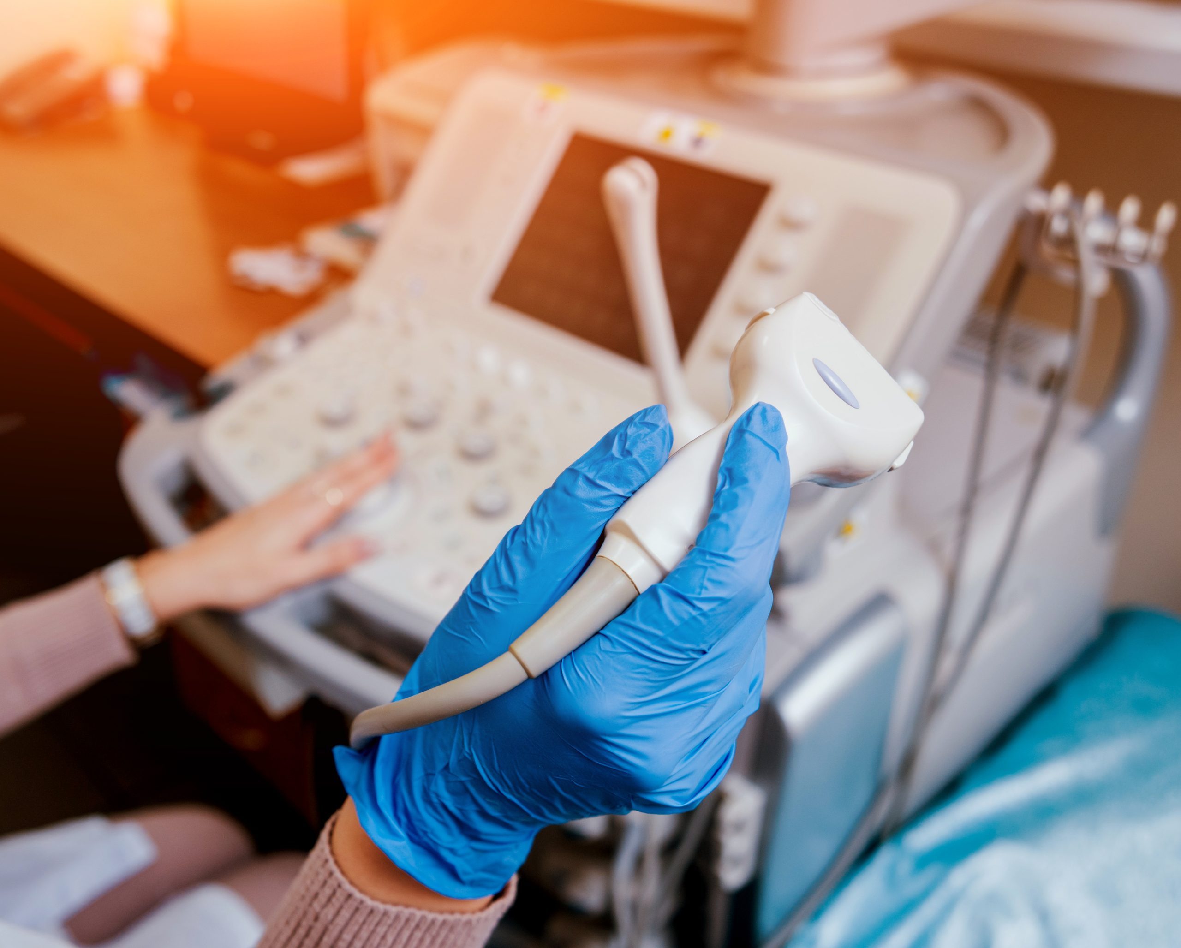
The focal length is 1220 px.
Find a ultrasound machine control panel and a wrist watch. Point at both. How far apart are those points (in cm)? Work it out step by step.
Ultrasound machine control panel: pixel (551, 312), depth: about 81.1 cm
Wrist watch: pixel (130, 602), depth: about 79.8 cm
Difference across the image: about 33.7 cm
Depth difference = 81.1 - 79.8 = 1.3 cm
Total distance = sqrt(difference across the image^2 + depth difference^2) = sqrt(33.7^2 + 1.3^2) = 33.7 cm
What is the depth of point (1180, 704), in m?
0.88
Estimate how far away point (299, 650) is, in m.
0.71
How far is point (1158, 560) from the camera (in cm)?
110.4
